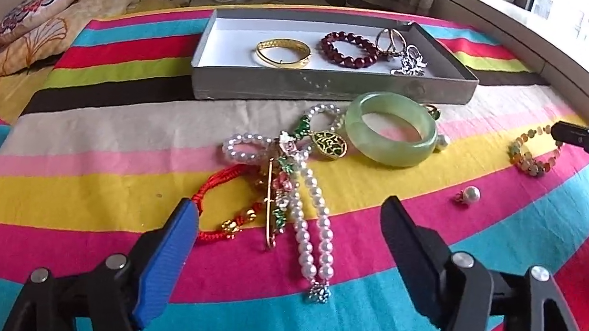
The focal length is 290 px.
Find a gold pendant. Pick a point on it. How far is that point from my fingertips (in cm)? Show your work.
Where the fingertips would meet: pixel (289, 203), depth: about 13.1 cm
Gold pendant: pixel (329, 143), depth: about 21.3 cm
Forward = object depth - fingertip depth = 21.3 - 13.1 = 8.2 cm
Right of the fingertips: about 2.9 cm
Down from the fingertips: about -2.3 cm
Distance = sqrt(forward^2 + right^2 + down^2) = sqrt(8.2^2 + 2.9^2 + (-2.3)^2) = 9.0 cm
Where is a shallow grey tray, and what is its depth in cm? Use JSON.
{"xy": [448, 80], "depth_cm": 26.5}
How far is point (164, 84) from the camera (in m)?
0.27
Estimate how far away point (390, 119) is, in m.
0.26
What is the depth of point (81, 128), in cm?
21.3
